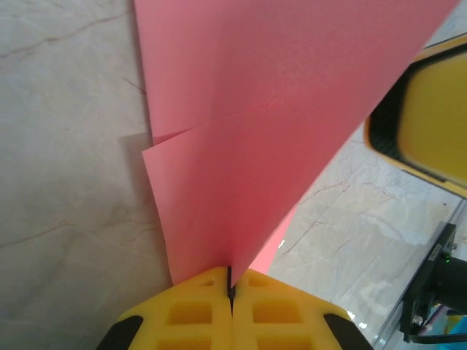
1. In image terms, is the paper at (277,109) left of the end effector? Reply YES or NO.
NO
2. Is the paper at (277,109) higher or lower than the gripper's aim point in the wrist camera, and by what distance (cm)?
up by 5.7cm
3. Compute the depth of the paper at (277,109) in camera coordinates. (Unit: cm)
6.8cm
